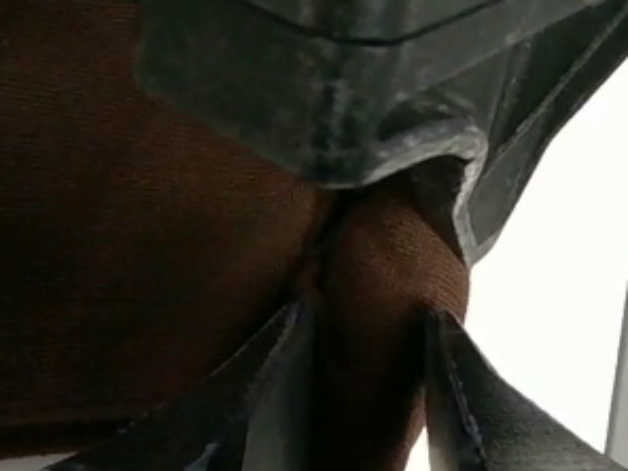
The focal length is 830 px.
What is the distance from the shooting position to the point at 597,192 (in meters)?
0.252

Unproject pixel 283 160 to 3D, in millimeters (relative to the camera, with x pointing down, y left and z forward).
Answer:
(-6, 2, 63)

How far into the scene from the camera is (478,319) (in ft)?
0.679

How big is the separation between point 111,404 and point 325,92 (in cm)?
9.6

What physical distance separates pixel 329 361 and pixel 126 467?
0.252ft

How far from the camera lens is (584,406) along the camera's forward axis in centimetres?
23.4

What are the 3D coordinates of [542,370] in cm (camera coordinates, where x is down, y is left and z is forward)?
(3.7, -6.2, 22.2)

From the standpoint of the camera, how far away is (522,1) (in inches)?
2.93

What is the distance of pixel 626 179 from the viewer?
0.871 ft

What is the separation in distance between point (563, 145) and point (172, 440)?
18.5 cm

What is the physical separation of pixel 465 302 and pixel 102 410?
69 millimetres

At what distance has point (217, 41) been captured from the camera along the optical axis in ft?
0.199

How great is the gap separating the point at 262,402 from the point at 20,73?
0.235 ft

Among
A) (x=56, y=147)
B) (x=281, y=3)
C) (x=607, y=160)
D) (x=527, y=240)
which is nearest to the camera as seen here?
(x=281, y=3)

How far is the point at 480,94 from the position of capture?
0.325 ft

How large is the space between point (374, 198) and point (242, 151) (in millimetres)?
27

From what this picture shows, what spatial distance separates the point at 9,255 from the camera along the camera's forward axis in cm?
13.2

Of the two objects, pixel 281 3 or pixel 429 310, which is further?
pixel 429 310

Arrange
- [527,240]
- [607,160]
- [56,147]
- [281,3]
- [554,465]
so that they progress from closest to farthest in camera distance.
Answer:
[281,3] → [554,465] → [56,147] → [527,240] → [607,160]

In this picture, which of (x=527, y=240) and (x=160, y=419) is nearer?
(x=160, y=419)

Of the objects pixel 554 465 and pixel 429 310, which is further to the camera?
pixel 429 310

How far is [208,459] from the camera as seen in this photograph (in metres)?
0.082

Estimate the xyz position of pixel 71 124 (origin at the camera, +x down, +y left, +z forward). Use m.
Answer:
(-0.018, 0.040, 0.142)
